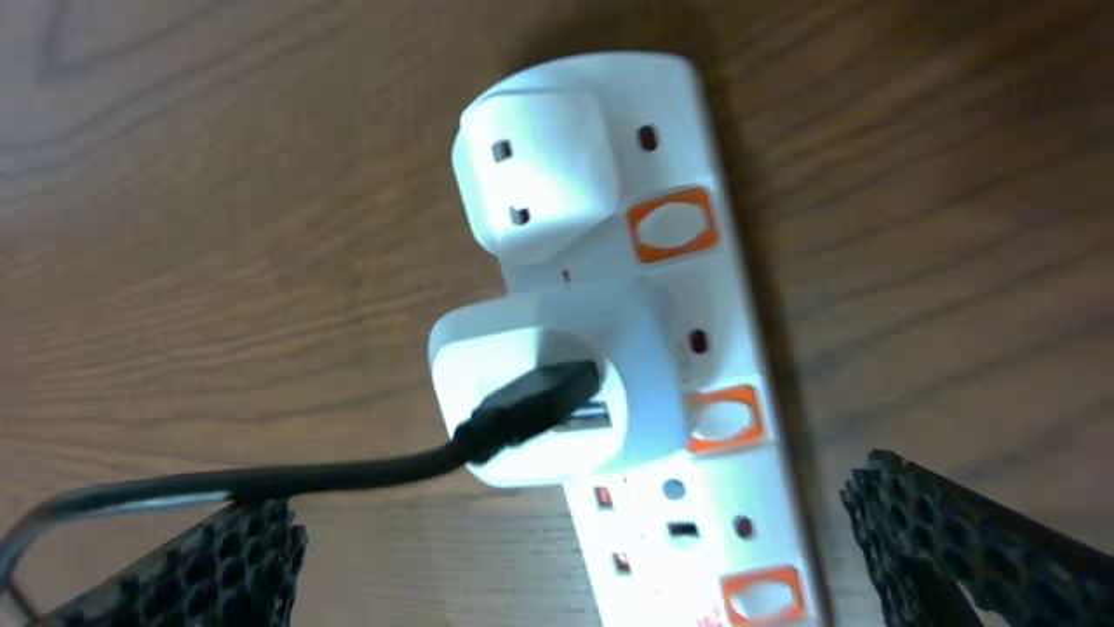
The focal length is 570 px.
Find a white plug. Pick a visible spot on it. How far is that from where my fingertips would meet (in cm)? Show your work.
Where the fingertips would meet: pixel (550, 518), depth ≈ 9.5 cm
White plug: pixel (543, 176), depth ≈ 15.2 cm
Forward = object depth - fingertip depth = 15.2 - 9.5 = 5.7 cm
Right of the fingertips ≈ -0.2 cm
Down from the fingertips ≈ -7.1 cm
Total distance = √(forward² + right² + down²) = √(5.7² + (-0.2)² + (-7.1)²) = 9.1 cm
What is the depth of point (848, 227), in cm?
15.2
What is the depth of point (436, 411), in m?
0.225
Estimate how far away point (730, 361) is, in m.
0.151
